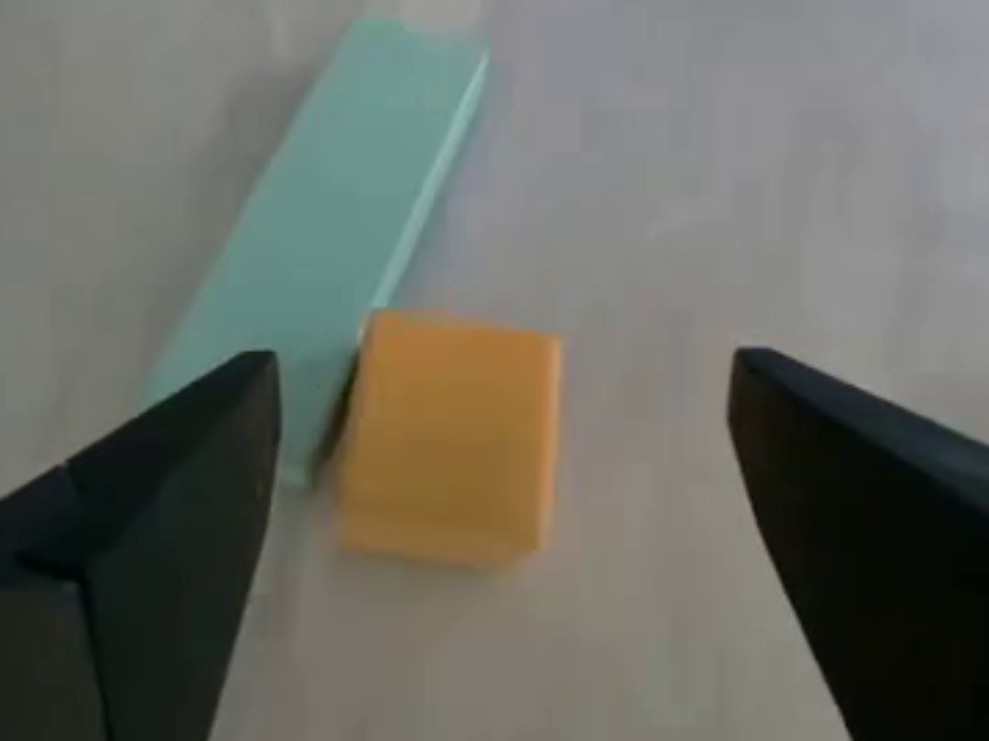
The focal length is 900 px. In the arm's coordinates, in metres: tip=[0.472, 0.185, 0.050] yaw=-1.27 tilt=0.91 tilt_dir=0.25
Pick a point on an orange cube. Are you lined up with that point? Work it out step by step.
Orange cube: pixel (448, 435)
Spot straight below the gripper: (510, 445)
Offset right in the picture ≈ -0.008 m
Offset up in the picture ≈ 0.000 m
Picture right, in the arm's axes = (cos(yaw), sin(yaw)) = (cos(-1.27), sin(-1.27)) = (0.296, -0.955)
Picture up, in the arm's axes = (-sin(yaw), cos(yaw)) = (0.955, 0.296)
Move = offset right × picture right + offset up × picture up = -0.008 × (0.296, -0.955) + 0.000 × (0.955, 0.296) = (-0.002, 0.008) m
New position = tip + move = (0.472, 0.185) + (-0.002, 0.008) = (0.470, 0.193) m
Length of the move = √((-0.002)² + 0.008²) = 0.008 m
Lined up (within 0.02 m)? 0.008 < 0.02, so yes
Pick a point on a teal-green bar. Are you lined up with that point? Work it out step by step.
Teal-green bar: pixel (330, 230)
Spot straight below the gripper: (510, 445)
Offset right in the picture ≈ -0.027 m
Offset up in the picture ≈ 0.040 m
Picture right, in the arm's axes = (cos(yaw), sin(yaw)) = (cos(-1.27), sin(-1.27)) = (0.296, -0.955)
Picture up, in the arm's axes = (-sin(yaw), cos(yaw)) = (0.955, 0.296)
Move = offset right × picture right + offset up × picture up = -0.027 × (0.296, -0.955) + 0.040 × (0.955, 0.296) = (0.030, 0.038) m
New position = tip + move = (0.472, 0.185) + (0.030, 0.038) = (0.502, 0.223) m
Length of the move = √(0.030² + 0.038²) = 0.048 m
Lined up (within 0.02 m)? 0.048 ≥ 0.02, so no
